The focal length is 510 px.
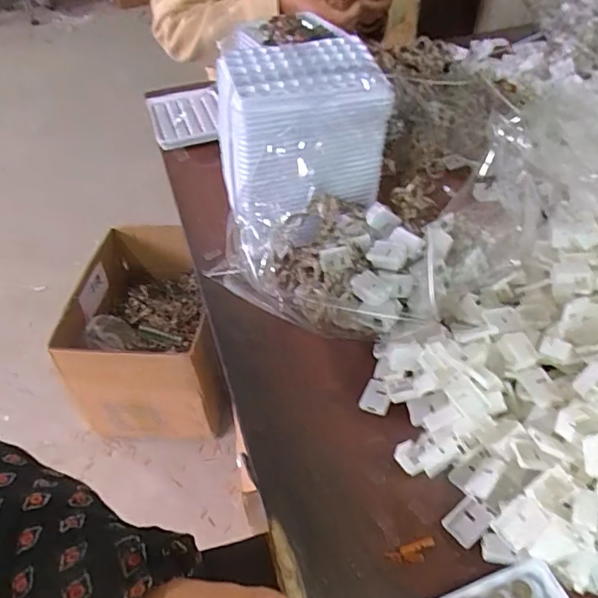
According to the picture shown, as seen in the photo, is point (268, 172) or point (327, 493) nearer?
point (327, 493)

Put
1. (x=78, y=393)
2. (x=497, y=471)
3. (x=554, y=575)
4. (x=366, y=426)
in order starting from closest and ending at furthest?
(x=554, y=575) < (x=497, y=471) < (x=366, y=426) < (x=78, y=393)

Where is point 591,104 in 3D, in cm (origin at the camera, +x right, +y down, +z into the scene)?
(32.8, -21.8, 57.6)

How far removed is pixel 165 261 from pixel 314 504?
988mm

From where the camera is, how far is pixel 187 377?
3.133ft

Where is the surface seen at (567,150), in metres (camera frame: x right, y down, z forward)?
(0.294, -0.163, 0.562)

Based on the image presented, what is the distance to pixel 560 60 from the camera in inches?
27.46

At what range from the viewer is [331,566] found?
312 millimetres

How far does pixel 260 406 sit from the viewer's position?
1.264ft

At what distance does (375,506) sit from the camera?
0.339 metres

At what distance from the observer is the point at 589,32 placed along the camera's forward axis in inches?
26.94

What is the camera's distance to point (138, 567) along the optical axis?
0.774 ft

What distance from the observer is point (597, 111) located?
22.07 inches

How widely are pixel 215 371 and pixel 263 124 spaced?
2.486ft

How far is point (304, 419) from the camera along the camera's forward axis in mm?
381

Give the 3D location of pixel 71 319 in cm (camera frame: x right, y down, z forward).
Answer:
(-45.7, 4.1, 102.9)

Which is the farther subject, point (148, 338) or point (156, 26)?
point (148, 338)

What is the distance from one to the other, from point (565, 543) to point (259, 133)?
1.141ft

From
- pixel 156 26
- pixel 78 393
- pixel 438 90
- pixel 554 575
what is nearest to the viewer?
pixel 554 575

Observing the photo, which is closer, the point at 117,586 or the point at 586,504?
the point at 117,586

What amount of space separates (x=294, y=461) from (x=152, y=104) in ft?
1.838

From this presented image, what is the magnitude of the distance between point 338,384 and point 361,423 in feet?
0.116

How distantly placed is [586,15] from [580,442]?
2.078 ft
